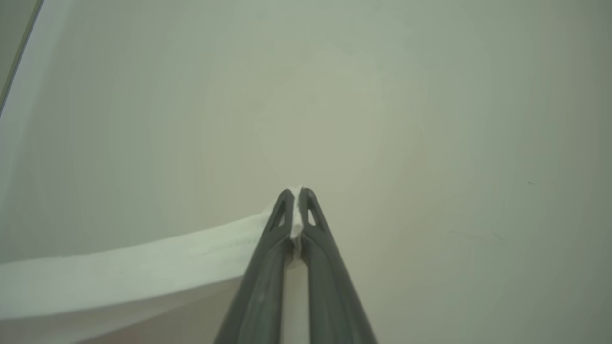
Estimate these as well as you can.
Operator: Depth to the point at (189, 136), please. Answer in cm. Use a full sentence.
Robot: From where the picture was taken, the point at (189, 136) is about 37.9 cm away.
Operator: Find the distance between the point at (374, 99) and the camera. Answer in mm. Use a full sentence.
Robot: The z-distance from the camera to the point at (374, 99) is 360 mm.
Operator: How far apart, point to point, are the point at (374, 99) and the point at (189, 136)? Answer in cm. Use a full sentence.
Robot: Measured in 3D, the distance from the point at (374, 99) to the point at (189, 136) is 29.9 cm.
